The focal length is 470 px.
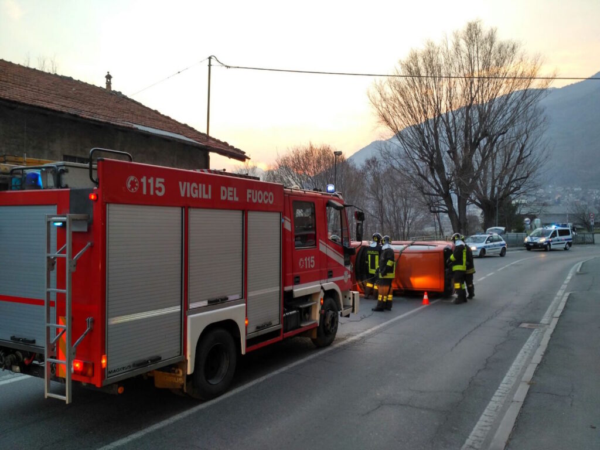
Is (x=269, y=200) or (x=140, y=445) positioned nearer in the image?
(x=140, y=445)

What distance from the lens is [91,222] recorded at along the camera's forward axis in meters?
4.08

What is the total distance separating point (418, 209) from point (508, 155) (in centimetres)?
1658

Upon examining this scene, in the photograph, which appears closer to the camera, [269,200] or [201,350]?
[201,350]

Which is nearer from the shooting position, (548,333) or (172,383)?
(172,383)

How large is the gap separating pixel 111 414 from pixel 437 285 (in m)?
9.81

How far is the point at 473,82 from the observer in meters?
34.1

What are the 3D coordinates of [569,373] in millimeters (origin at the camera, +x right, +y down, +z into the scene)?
(3454, 1905, 6043)

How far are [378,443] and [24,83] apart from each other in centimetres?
1444

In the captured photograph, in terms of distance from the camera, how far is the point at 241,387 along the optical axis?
18.9ft

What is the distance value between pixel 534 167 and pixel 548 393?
120 feet

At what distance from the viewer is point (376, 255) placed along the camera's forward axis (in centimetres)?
1220

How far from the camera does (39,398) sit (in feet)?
17.4

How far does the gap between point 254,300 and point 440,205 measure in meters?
35.9

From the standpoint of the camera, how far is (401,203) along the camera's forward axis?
173 ft

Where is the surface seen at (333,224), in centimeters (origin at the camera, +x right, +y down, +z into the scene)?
(58, -1, 805)

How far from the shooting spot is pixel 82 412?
4.91m

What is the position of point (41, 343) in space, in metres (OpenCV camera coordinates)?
(-2.44, 1.12, 4.46)

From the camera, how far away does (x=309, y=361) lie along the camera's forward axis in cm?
694

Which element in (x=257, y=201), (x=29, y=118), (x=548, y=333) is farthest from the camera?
(x=29, y=118)

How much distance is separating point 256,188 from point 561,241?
39533mm

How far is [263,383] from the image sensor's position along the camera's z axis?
5902 mm

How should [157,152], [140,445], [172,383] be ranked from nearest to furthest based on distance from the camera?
[140,445], [172,383], [157,152]
